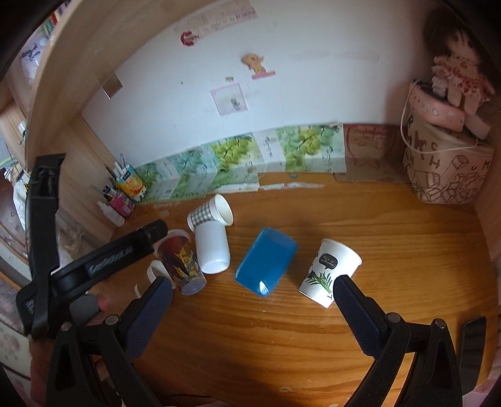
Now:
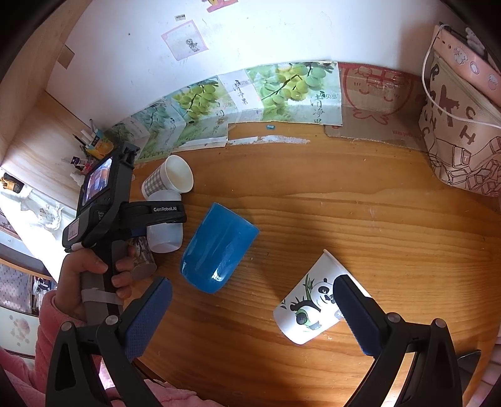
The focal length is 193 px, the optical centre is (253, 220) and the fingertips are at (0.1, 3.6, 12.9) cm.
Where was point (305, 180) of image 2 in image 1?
[324, 213]
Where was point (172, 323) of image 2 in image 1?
[217, 333]
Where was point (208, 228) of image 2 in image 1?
[261, 245]
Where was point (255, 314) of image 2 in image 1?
[297, 313]
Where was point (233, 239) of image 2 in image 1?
[281, 252]
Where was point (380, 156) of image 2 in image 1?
[376, 191]
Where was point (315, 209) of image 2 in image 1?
[333, 232]
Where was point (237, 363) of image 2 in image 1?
[283, 358]
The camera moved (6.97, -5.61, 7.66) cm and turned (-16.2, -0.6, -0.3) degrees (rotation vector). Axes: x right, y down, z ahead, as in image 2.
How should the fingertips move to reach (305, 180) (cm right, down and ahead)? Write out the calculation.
Match in image 1: (324, 213)
Lens distortion: too large to triangulate
Depth ≈ 26.6 cm
Right of the camera ≈ 7.4 cm
Down from the camera ≈ -5.8 cm
From the fingertips = (right, down, depth) - fingertips = (7.4, -5.8, 26.6) - (0.1, 3.6, 12.9) = (7.3, -9.4, 13.7) cm
Is that point where the fingertips would close? no
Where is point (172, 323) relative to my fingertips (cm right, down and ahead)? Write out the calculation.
Match in image 1: (217, 333)
Lens distortion: significant, but it mostly cancels in the depth
Corrected for the turn = (217, 333) rotated by (16.2, 0.6, 0.3) degrees = (223, 268)
Shift in y = 268 - 323 = -55 px
Pixels from centre = 268 - 220 = 48 px
Depth = (focal length * move down - pixels from centre * move ahead) / shift = (193 * (-5.61) - 48 * 7.66) / (-55) = (-1082.73 - 367.68) / (-55) = -1450.41 / (-55) = 26.4 cm
Right of the camera ≈ -13.4 cm
Down from the camera ≈ 16.9 cm
From the fingertips = (right, down, depth) - fingertips = (-13.4, 16.9, 26.4) - (0.1, 3.6, 12.9) = (-13.5, 13.3, 13.5) cm
Is that point where the fingertips would close? no
